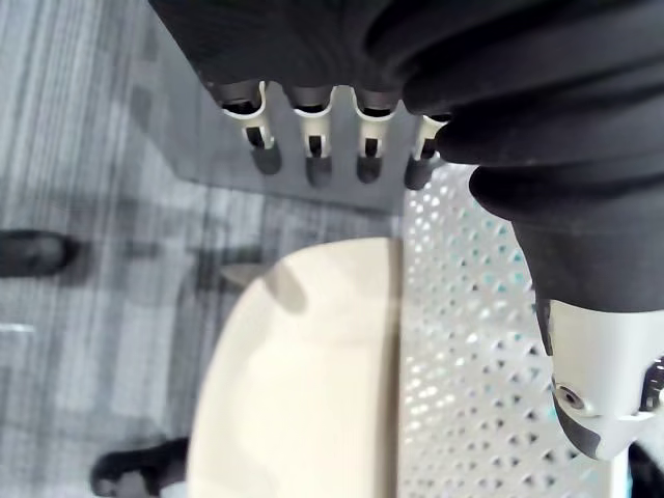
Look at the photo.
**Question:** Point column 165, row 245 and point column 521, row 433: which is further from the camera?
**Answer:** Point column 165, row 245

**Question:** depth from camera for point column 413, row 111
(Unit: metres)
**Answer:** Approximately 0.075 m

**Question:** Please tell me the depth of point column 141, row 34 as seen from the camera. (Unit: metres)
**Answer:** Approximately 0.526 m

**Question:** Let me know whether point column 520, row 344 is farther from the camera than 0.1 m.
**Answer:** Yes

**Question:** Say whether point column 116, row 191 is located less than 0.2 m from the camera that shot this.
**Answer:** No

